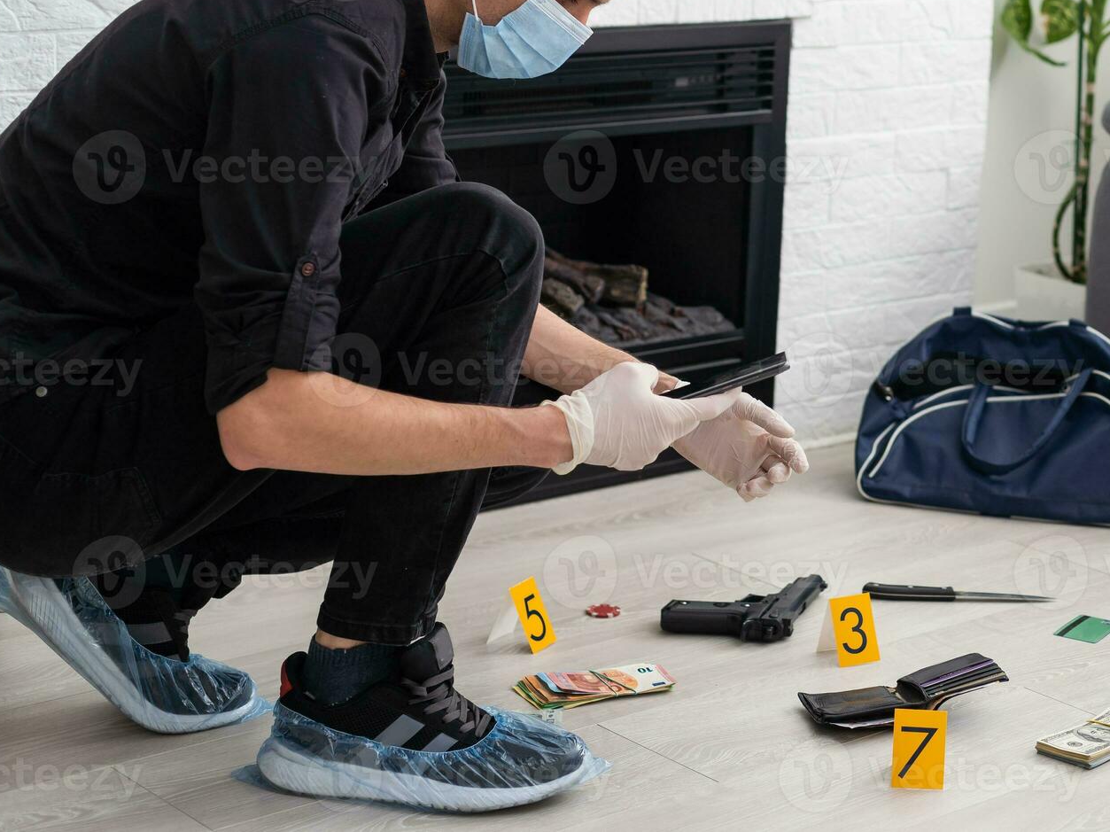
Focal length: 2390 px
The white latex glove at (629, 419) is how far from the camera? 213cm
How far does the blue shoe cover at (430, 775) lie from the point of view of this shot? 218cm
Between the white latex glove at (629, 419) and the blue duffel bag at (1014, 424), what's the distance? 113cm
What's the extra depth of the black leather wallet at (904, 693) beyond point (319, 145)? 48cm
